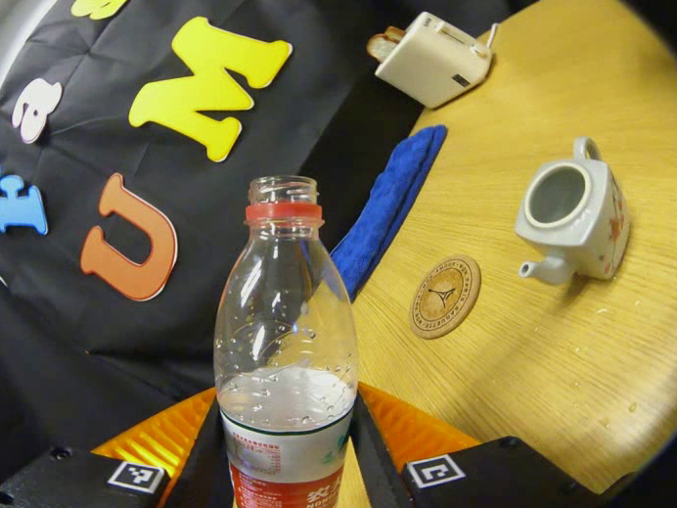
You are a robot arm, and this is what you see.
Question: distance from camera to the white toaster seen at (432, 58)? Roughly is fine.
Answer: About 384 millimeters.

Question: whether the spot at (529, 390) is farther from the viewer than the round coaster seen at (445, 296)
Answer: No.

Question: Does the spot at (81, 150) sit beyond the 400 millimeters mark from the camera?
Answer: Yes.

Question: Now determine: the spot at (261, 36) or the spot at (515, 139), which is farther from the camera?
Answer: The spot at (261, 36).

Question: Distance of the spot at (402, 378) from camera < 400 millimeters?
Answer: Yes.

